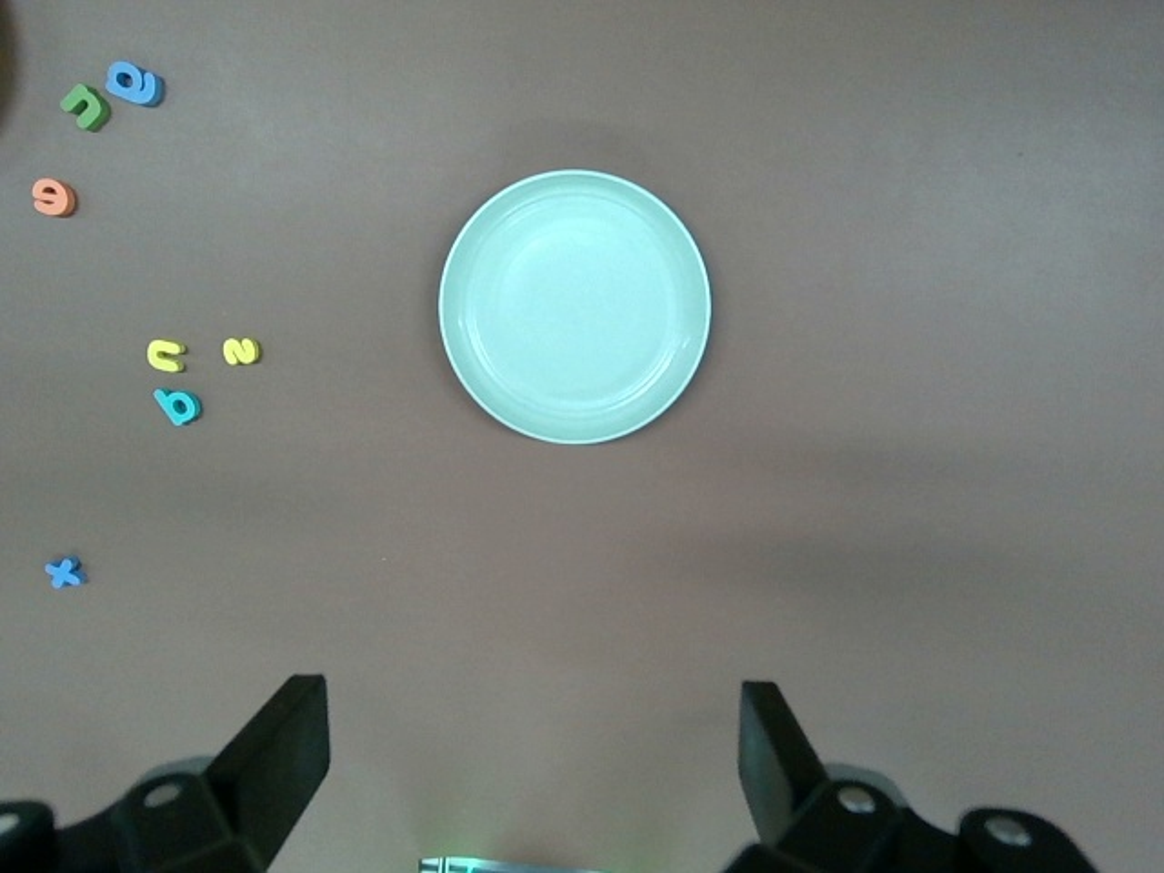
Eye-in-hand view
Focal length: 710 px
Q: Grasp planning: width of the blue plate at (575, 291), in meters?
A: About 0.199 m.
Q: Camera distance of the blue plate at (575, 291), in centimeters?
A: About 53.3 cm.
